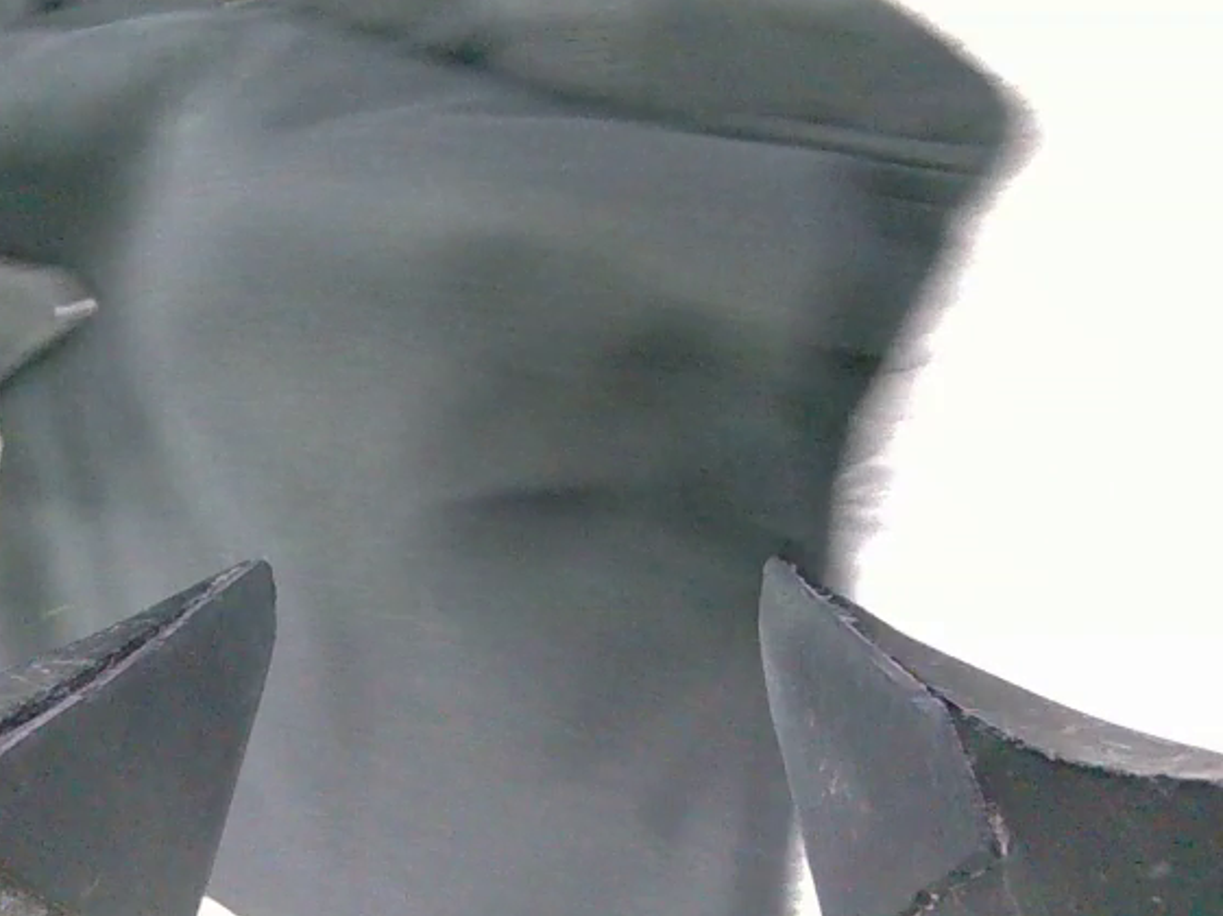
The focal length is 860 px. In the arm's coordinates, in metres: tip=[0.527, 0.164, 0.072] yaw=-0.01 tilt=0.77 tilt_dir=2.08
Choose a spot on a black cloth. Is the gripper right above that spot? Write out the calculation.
Black cloth: pixel (504, 275)
Going straight down, the gripper lands at: (622, 511)
Gap right in the image ≈ -0.026 m
Gap up in the image ≈ 0.053 m
Image right, in the arm's axes = (cos(yaw), sin(yaw)) = (cos(-0.01), sin(-0.01)) = (1.000, -0.010)
Image up, in the arm's axes = (-sin(yaw), cos(yaw)) = (0.010, 1.000)
Move = gap right × image right + gap up × image up = -0.026 × (1.000, -0.010) + 0.053 × (0.010, 1.000) = (-0.025, 0.053) m
Target = tip + move = (0.527, 0.164) + (-0.025, 0.053) = (0.502, 0.217) m
Length of the move = √((-0.025)² + 0.053²) = 0.059 m
Lined up (within 0.02 m)? 0.059 ≥ 0.02, so no
